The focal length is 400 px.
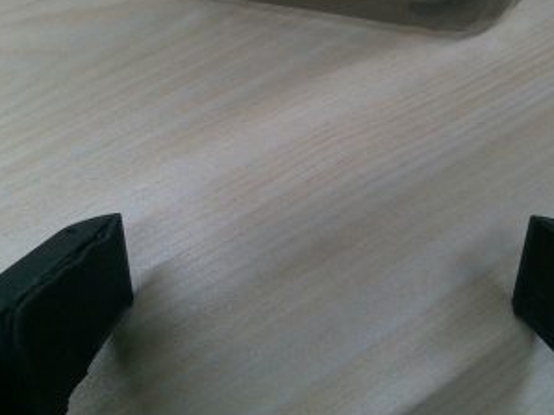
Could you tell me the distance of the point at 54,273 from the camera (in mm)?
66

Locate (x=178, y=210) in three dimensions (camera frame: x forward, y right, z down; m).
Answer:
(0.115, -0.028, 0.001)

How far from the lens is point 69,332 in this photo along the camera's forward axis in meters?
0.067

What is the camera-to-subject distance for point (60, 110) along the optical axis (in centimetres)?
13.0

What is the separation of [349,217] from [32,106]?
10.7cm

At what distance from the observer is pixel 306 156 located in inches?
4.76

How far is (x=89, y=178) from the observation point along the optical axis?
0.120m

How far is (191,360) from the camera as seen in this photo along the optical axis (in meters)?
0.098

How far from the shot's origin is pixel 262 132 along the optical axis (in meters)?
0.125

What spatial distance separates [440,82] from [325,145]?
0.046 metres

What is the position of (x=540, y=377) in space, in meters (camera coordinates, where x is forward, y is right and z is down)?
(0.094, 0.063, 0.041)

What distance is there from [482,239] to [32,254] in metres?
0.106

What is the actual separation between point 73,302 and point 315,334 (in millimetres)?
56

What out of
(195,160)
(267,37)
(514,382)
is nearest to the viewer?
(514,382)

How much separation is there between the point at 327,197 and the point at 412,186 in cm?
2.5

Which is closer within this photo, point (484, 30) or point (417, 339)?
point (417, 339)

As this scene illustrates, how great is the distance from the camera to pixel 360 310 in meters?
0.102

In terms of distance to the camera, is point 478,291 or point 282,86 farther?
point 282,86

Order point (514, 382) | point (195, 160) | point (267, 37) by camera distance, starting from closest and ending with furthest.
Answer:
1. point (514, 382)
2. point (195, 160)
3. point (267, 37)

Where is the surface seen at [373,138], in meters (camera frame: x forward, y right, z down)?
(0.123, 0.030, -0.021)

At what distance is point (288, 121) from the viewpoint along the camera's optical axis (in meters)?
0.126

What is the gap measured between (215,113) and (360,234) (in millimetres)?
59

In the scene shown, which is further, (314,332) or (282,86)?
(282,86)
